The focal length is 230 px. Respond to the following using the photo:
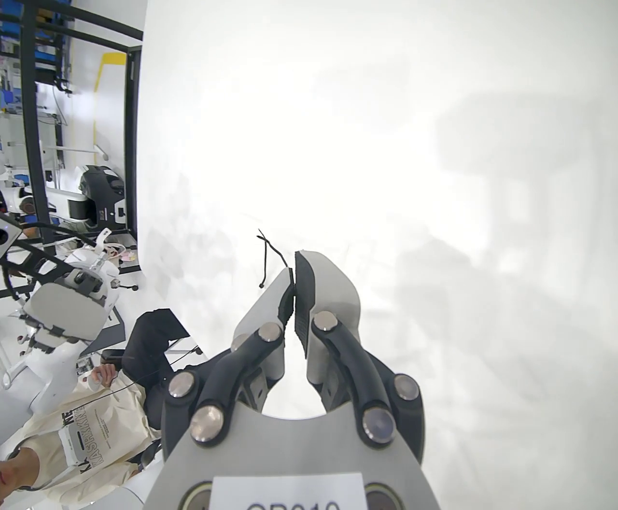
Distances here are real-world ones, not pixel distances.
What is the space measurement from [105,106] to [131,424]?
2944mm

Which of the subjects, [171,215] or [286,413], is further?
[171,215]

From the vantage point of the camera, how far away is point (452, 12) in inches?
4.75

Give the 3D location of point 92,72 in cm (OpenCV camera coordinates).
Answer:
(-239.5, -205.1, 239.3)

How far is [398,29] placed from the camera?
140 millimetres

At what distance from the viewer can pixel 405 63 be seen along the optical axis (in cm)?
14.2

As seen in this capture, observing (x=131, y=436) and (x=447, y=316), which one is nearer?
(x=447, y=316)

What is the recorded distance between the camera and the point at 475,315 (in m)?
0.145

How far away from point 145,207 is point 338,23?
1.467ft

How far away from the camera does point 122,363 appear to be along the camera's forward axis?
3.149 ft

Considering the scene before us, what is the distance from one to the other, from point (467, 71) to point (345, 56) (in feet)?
0.286

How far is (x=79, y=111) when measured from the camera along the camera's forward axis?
109.95 inches

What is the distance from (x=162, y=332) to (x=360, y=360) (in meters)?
1.087

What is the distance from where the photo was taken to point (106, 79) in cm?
217.0

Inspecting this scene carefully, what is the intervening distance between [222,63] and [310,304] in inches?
11.64

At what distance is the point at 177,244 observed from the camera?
0.388 m

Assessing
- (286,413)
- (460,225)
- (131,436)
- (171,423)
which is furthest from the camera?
(131,436)

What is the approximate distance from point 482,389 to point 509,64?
0.199m

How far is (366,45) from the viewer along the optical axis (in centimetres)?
15.5

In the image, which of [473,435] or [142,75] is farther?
[142,75]

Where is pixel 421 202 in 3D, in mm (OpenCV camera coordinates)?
(80, -33, 153)

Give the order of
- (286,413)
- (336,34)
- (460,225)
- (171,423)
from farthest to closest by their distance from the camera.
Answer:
(286,413), (336,34), (460,225), (171,423)

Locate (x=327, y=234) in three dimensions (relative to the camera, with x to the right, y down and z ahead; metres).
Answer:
(0.022, -0.013, 0.205)
